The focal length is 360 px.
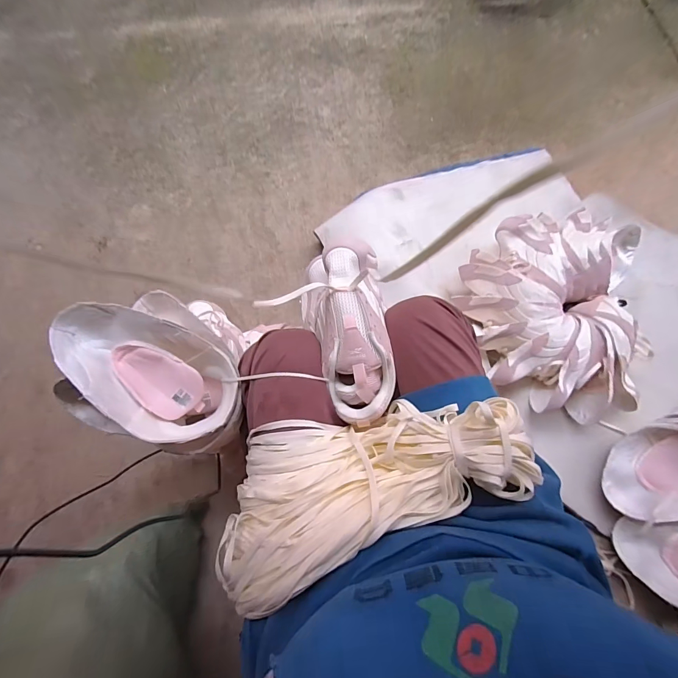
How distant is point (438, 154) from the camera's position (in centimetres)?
113.1

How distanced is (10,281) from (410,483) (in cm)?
124.0

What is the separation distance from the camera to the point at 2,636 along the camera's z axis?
472 mm

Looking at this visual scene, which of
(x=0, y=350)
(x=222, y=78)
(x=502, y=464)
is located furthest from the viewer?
(x=222, y=78)

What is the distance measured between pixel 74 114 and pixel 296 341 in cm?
143.3

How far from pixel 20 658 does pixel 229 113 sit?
56.75 inches

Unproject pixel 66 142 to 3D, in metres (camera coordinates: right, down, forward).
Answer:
(-0.939, -0.674, 1.237)

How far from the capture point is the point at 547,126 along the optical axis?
45.15 inches

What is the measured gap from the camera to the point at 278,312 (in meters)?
0.963

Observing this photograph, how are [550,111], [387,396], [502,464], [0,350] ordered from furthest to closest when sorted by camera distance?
[550,111]
[0,350]
[387,396]
[502,464]

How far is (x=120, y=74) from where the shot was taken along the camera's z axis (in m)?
1.380

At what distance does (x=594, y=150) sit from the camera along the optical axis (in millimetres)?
1103

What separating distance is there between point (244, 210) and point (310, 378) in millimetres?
818

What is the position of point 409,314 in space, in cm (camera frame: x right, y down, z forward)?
(9.5, -3.3, 48.7)

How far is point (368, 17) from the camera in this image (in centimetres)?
142.4

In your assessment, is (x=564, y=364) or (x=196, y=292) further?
(x=196, y=292)

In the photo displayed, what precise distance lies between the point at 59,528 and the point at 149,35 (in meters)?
1.810

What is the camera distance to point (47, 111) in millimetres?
1290

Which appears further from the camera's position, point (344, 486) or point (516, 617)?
point (344, 486)

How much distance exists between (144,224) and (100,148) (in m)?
0.378

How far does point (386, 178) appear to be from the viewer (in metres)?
1.106

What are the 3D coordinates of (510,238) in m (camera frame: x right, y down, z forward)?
(0.395, -0.231, 0.827)

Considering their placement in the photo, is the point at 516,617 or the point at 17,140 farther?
the point at 17,140
